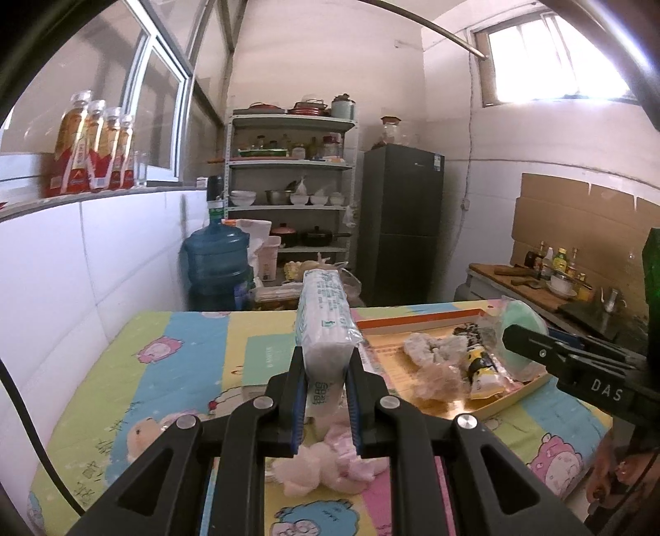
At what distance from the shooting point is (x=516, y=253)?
135.3cm

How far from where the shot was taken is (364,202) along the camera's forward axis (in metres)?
2.133

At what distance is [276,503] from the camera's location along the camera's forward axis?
0.156 metres

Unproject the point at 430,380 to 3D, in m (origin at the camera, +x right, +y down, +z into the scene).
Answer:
(0.125, 0.112, 0.277)

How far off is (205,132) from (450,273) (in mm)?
2468

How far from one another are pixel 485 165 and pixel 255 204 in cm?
186.6

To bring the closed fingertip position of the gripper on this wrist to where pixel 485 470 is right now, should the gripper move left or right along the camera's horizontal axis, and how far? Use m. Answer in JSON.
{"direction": "right", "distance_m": 0.040}

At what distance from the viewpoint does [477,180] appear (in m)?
1.635

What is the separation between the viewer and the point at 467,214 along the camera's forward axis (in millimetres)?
1802

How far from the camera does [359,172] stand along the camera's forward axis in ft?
6.968

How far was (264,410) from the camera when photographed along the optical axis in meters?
0.071

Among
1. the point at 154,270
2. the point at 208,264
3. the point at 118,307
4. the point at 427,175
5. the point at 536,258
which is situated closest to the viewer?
the point at 118,307

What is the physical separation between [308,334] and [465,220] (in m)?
2.154

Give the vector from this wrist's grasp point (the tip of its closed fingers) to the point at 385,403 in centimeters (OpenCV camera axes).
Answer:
(1.9, 0.2, -5.6)

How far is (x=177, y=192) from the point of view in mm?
764

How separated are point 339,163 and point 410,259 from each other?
0.971 metres

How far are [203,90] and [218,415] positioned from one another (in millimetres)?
1539

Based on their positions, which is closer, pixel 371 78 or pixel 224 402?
pixel 224 402

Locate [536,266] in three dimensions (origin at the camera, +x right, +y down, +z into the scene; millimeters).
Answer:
(1279, -132, 1157)

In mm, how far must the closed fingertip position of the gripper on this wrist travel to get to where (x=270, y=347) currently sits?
158

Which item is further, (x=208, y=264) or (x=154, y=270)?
(x=208, y=264)

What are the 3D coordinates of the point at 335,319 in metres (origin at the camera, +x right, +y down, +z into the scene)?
(0.003, 0.014, 0.112)

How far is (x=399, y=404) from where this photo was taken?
0.240 feet

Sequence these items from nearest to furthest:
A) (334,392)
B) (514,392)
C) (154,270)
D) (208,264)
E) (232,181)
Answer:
1. (334,392)
2. (514,392)
3. (154,270)
4. (208,264)
5. (232,181)

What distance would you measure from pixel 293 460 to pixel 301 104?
2122mm

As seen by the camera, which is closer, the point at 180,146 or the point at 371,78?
the point at 180,146

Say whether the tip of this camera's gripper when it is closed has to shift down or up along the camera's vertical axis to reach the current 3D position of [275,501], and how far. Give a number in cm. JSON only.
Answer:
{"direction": "down", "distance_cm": 14.9}
